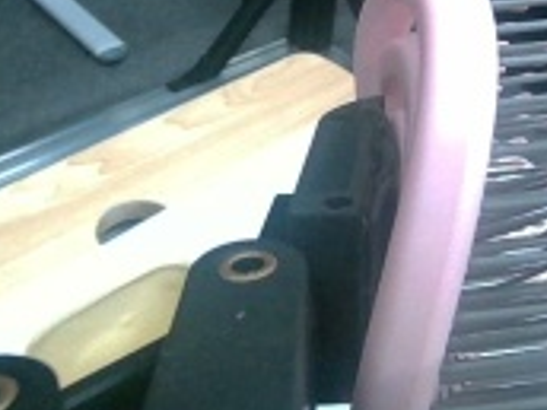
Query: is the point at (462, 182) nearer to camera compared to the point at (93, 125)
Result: Yes.
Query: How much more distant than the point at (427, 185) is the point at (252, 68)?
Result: 1.557 meters.
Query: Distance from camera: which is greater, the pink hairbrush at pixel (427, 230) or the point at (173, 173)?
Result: The point at (173, 173).
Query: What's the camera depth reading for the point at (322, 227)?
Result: 0.081 meters.
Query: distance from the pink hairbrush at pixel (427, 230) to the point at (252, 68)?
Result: 1.591 meters.
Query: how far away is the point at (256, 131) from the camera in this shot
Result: 0.556 meters.
